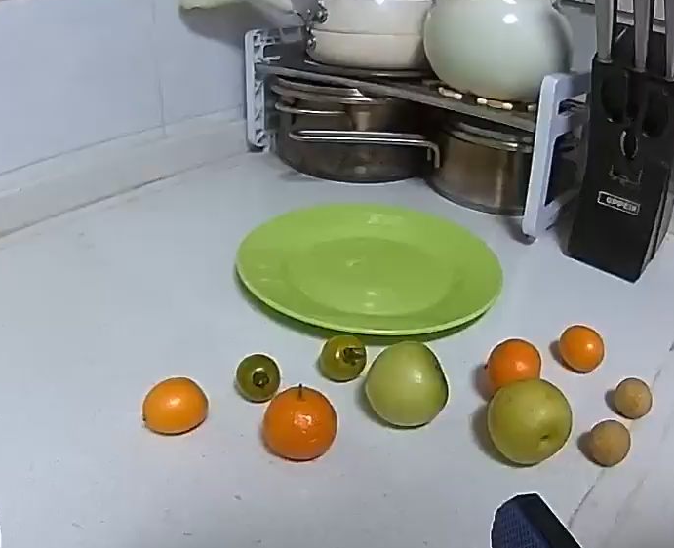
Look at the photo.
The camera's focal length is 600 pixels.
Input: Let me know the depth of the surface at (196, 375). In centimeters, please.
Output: 38.6cm
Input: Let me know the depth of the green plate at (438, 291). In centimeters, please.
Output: 48.4cm
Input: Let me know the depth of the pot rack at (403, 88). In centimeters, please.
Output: 61.0cm
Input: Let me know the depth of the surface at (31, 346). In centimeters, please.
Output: 40.1cm
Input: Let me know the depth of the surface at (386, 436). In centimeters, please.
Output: 34.6cm
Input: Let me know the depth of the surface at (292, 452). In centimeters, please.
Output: 31.4cm
